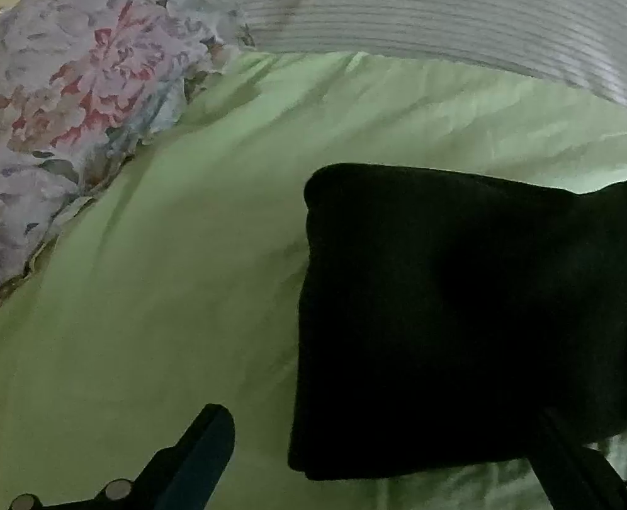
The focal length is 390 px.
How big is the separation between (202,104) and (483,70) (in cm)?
29.2

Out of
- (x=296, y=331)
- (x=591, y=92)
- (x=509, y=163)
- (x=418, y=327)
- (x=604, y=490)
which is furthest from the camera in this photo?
(x=591, y=92)

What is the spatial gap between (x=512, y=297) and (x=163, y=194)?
260mm

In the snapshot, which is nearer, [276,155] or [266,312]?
[266,312]

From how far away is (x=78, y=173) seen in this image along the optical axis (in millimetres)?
320

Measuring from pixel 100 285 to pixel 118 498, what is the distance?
21.4 centimetres

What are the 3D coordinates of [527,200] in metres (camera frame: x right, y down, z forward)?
(0.107, -0.030, 0.177)

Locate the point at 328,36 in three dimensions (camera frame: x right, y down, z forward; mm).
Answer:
(7, -250, 397)

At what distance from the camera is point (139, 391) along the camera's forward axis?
200 millimetres

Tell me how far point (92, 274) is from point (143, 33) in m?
0.258

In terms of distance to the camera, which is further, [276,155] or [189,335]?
[276,155]

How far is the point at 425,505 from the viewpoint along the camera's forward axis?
14.7 cm

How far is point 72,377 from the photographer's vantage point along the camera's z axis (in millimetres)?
208

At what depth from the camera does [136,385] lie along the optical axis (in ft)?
0.665

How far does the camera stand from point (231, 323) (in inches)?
8.85

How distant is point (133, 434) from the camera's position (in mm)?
183

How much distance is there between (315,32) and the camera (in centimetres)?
39.7
